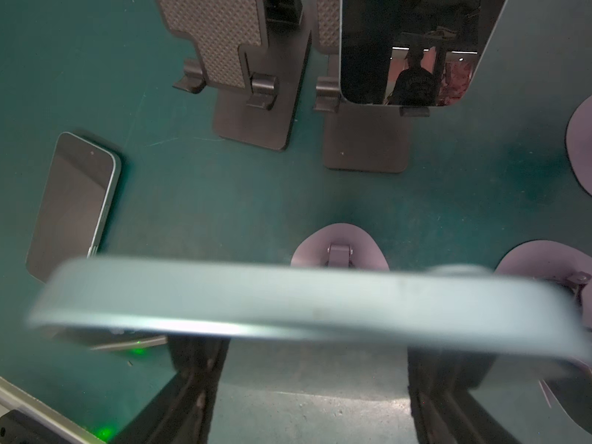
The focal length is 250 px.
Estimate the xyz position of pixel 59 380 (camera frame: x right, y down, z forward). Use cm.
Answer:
(-25.2, 15.8, 29.0)

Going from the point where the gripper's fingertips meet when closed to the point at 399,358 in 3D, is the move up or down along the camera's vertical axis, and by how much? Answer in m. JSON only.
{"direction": "down", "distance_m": 0.059}

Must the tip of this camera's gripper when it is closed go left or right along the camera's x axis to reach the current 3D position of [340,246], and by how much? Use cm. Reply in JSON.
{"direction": "right", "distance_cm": 3.3}

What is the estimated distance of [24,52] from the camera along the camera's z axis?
277 millimetres

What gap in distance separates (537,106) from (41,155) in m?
0.463

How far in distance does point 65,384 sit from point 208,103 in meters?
0.317

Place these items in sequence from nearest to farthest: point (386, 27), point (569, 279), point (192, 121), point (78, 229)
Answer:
1. point (386, 27)
2. point (569, 279)
3. point (192, 121)
4. point (78, 229)

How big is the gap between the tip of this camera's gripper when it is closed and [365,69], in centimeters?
13.4

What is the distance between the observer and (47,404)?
0.296 m

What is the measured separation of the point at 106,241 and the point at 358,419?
0.289 metres

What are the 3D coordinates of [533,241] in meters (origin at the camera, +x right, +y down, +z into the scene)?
(0.183, 0.014, 0.180)

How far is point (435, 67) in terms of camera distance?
0.402 ft

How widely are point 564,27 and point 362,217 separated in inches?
7.89

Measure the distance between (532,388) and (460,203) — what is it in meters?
0.148

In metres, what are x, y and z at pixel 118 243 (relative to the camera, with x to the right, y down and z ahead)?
(-0.177, 0.020, 0.264)

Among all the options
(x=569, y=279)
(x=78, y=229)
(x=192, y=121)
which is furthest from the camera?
(x=78, y=229)

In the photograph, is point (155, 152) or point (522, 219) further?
point (155, 152)

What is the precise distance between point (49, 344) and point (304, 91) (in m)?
0.363

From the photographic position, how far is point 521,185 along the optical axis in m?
0.180

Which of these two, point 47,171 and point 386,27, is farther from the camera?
point 47,171

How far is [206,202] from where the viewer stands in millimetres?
240

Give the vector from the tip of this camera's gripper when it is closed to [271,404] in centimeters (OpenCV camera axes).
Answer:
(-2.8, 11.0, 14.1)

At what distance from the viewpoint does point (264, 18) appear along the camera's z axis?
13.0 centimetres

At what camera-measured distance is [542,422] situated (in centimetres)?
18.7

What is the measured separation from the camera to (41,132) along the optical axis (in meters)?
0.277

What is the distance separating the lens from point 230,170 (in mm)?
233
